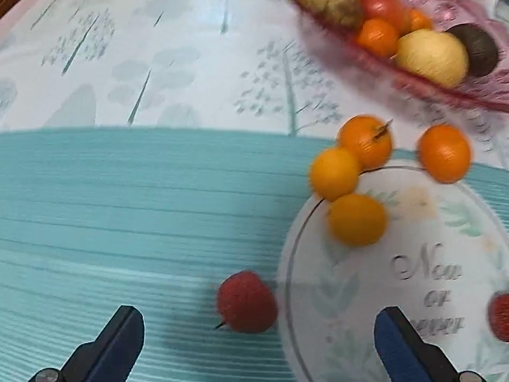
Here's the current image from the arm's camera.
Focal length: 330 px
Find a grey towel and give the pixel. not in this picture
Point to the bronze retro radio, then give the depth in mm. bronze retro radio not found
Find a red fruit. Give the pixel, then the depth in mm. (247,302), 158 millimetres
Can you see the teal tablecloth? Write 1 for yes and 0 for no. 1
